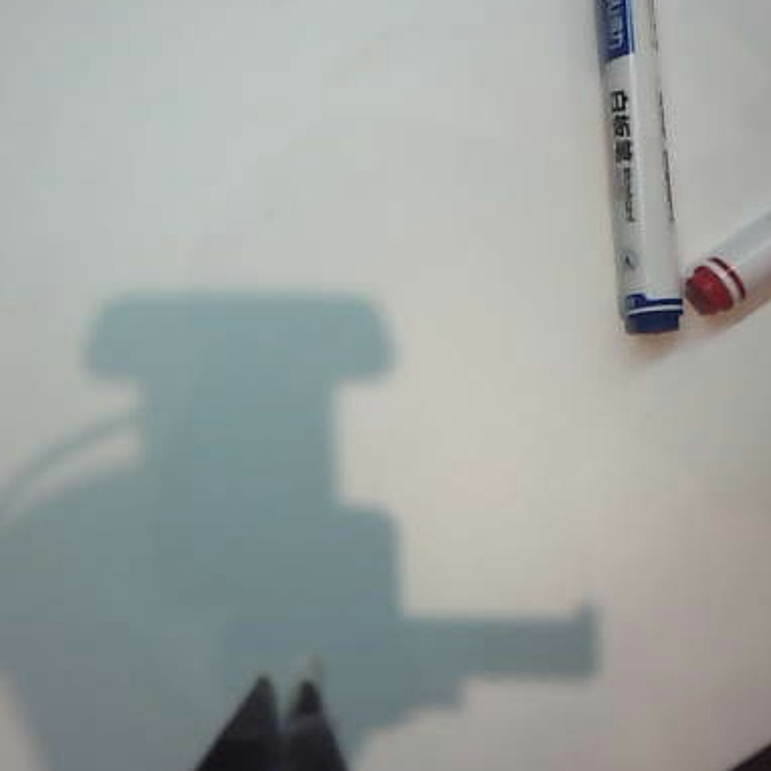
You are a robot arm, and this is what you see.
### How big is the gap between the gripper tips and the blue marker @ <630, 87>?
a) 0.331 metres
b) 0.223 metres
b

